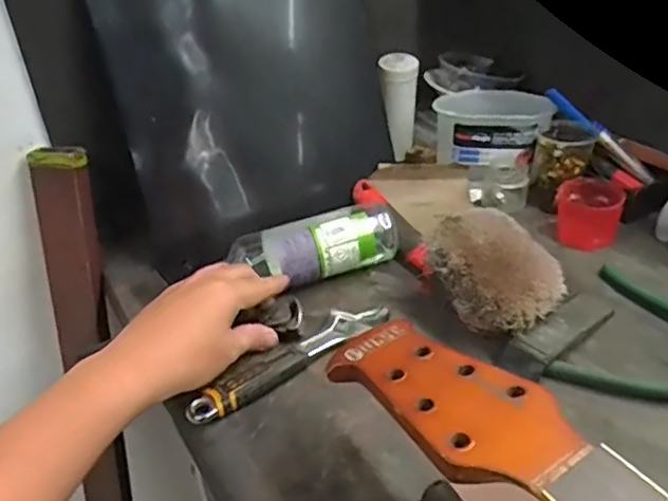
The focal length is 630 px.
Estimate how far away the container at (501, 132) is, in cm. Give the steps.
Edge pixels: (437, 120), (556, 112)
Physical span parallel to the image plane ≈ 14.8 cm
Apparent span = sqrt((556 - 437)^2 + (120 - 112)^2) = 119 px
Depth = focal length * physical span / apparent span = 630 * 14.8 / 119 = 78.4 cm
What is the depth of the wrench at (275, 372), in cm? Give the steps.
Edge pixels: (191, 423), (380, 307)
Physical span parallel to the image plane ≈ 19.6 cm
Apparent span = sqrt((380 - 191)^2 + (423 - 307)^2) = 222 px
Depth = focal length * physical span / apparent span = 630 * 19.6 / 222 = 55.6 cm
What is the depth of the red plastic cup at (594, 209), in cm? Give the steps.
Edge pixels: (590, 177), (590, 251)
Physical span parallel to the image plane ≈ 8.1 cm
Apparent span = 251 - 177 = 74 px
Depth = focal length * physical span / apparent span = 630 * 8.1 / 74 = 69.0 cm
